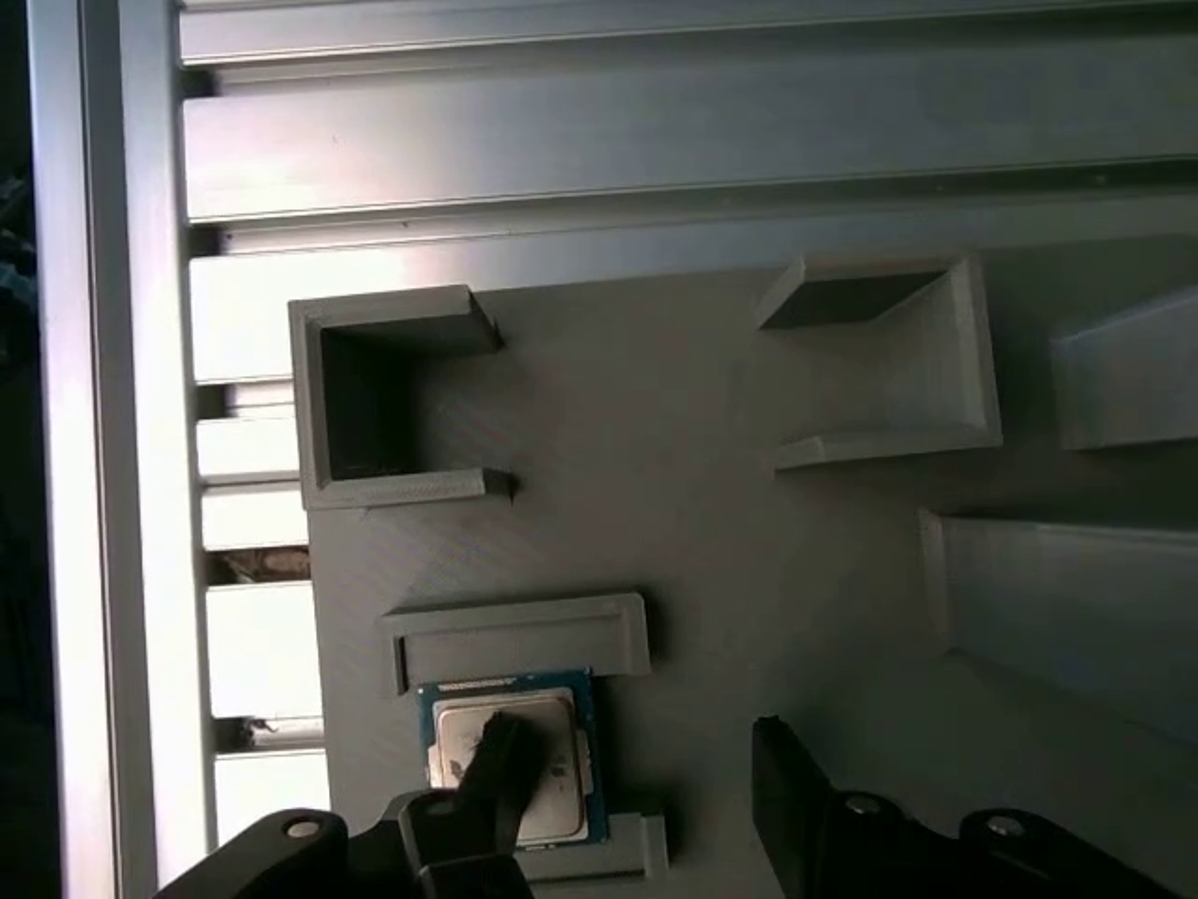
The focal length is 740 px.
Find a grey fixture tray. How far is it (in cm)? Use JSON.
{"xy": [364, 351], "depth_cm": 15.5}
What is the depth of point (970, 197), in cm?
18.3
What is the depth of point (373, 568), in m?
0.17
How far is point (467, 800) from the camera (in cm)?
11.4
